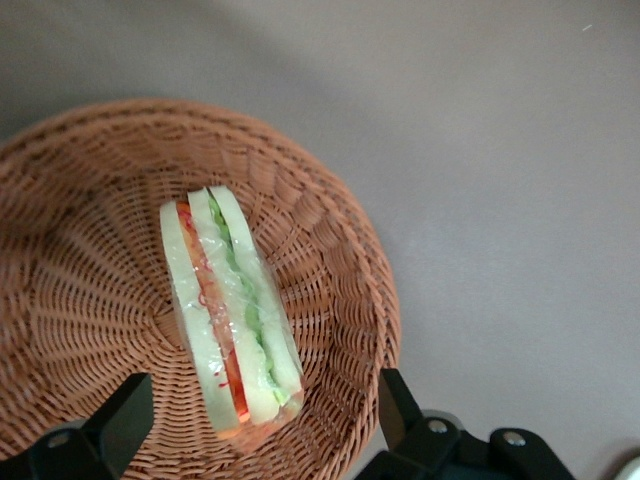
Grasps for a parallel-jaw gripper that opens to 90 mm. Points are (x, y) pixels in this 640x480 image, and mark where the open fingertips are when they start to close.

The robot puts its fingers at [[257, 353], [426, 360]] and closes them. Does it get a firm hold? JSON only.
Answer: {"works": false, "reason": "finger_hits_object"}

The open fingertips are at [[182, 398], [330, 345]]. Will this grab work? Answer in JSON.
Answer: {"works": true}

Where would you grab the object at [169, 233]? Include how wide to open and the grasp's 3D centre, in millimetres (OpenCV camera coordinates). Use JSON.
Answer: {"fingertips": [[171, 394], [326, 319]], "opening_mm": 86, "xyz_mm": [-37, 56, 195]}

